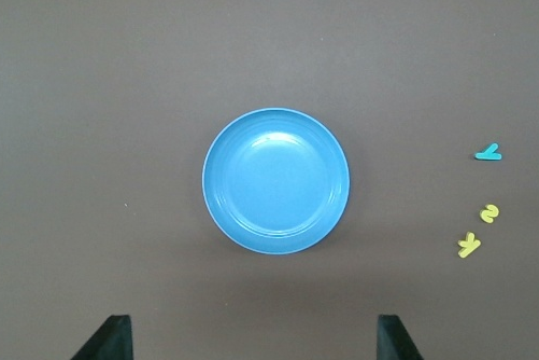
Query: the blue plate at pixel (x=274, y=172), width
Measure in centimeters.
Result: Just about 19.6 centimeters.
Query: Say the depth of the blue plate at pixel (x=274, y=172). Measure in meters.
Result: 0.575 meters, roughly.
